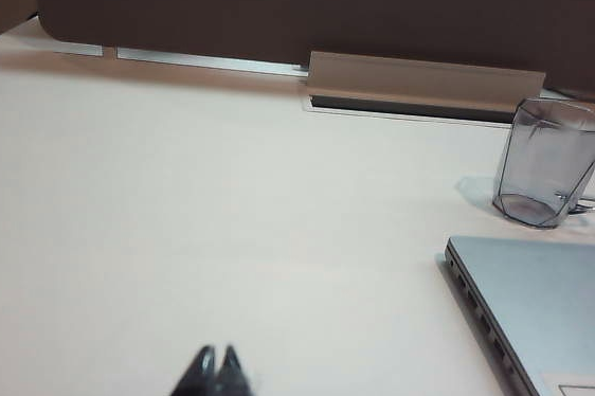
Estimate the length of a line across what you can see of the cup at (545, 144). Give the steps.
Real size ≈ 12.2 cm
Endpoints: (541, 228), (548, 99)
Size in pixels = sqrt((548 - 541)^2 + (228 - 99)^2) = 129 px
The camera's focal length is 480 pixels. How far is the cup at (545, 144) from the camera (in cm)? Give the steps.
Distance from the camera = focal length * real size / size in pixels = 480 * 12.2 / 129 = 45.4 cm
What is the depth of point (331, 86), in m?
0.767
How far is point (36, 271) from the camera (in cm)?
33.4
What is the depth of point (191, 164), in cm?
49.2
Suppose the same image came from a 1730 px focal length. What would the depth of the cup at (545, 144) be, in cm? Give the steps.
Distance from the camera = focal length * real size / size in pixels = 1730 * 12.2 / 129 = 163.6 cm
